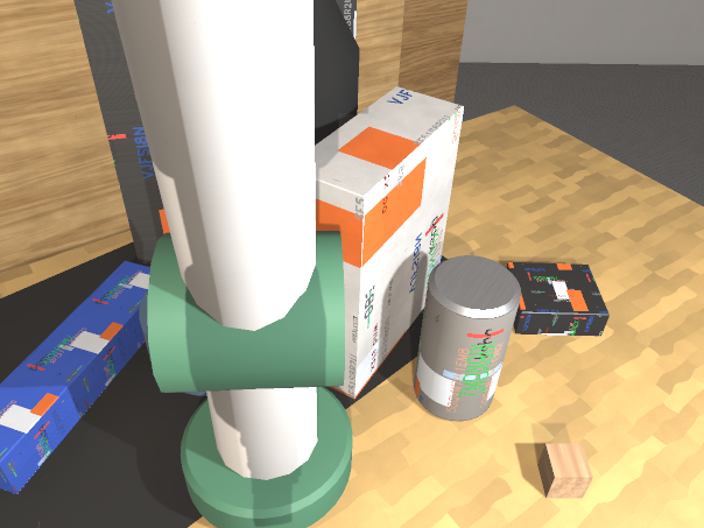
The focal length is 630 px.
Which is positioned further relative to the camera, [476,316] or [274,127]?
[476,316]

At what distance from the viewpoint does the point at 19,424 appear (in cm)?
44.0

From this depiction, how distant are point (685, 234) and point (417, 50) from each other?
138.8 centimetres

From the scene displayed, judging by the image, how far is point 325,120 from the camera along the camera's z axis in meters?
0.462

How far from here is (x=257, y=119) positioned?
9.05 inches

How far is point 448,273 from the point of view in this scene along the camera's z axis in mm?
446

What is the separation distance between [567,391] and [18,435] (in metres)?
0.414

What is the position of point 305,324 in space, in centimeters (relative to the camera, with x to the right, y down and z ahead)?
(-2.3, 3.1, 32.2)

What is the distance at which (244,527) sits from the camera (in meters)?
0.407

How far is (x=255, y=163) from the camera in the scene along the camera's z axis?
24.4 centimetres

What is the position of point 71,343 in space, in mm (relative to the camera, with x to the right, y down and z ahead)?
(-216, 61, 498)

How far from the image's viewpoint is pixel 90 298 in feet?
1.760

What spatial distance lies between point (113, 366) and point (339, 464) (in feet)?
0.692

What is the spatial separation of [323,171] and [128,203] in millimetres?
239

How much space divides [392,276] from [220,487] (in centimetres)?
19.1

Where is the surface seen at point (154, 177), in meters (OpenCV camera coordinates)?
(-0.170, -0.075, 0.554)

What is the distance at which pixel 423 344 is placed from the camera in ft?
1.539

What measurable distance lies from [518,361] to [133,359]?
1.078 ft

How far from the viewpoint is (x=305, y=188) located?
0.276 metres
